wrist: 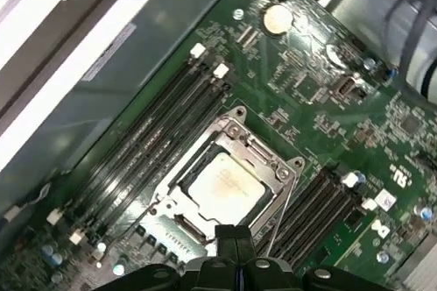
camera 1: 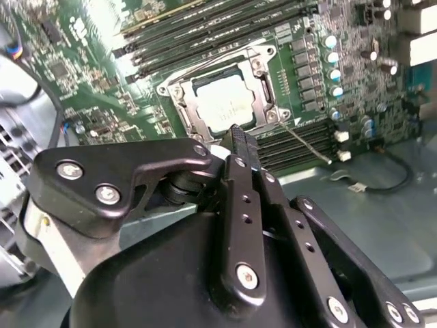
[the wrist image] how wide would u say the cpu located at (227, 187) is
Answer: 1.7 in
